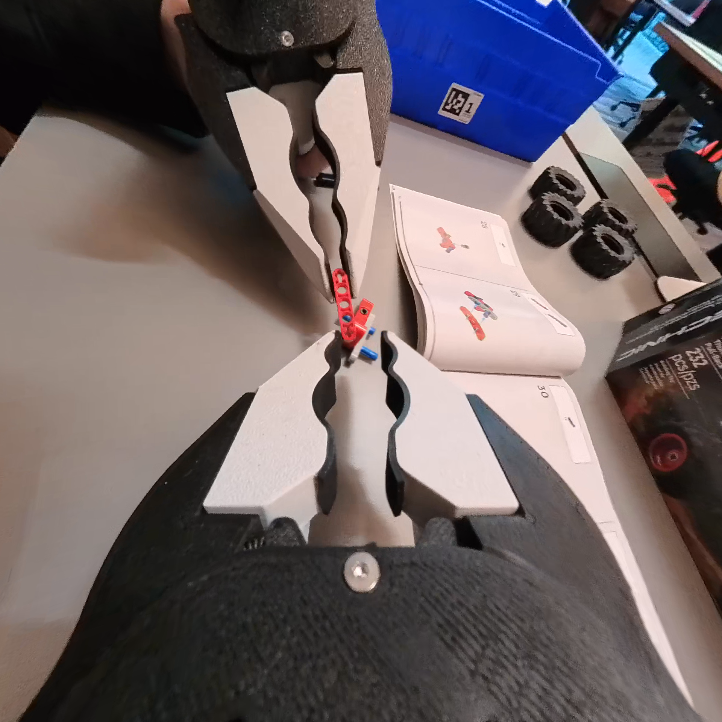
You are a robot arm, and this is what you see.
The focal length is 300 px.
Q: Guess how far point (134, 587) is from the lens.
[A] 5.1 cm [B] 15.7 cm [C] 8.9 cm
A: [A]
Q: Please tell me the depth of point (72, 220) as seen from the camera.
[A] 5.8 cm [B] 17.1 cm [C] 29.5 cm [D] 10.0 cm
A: [B]
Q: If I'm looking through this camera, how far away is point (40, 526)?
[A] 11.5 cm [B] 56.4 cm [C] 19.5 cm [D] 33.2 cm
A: [A]
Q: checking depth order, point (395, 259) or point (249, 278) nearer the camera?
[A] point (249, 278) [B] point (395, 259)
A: [A]
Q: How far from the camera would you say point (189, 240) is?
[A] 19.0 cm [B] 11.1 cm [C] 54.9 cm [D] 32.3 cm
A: [A]
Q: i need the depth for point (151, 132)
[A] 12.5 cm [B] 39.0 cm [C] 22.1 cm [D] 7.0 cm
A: [C]
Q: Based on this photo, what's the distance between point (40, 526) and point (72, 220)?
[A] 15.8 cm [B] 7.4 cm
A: [A]
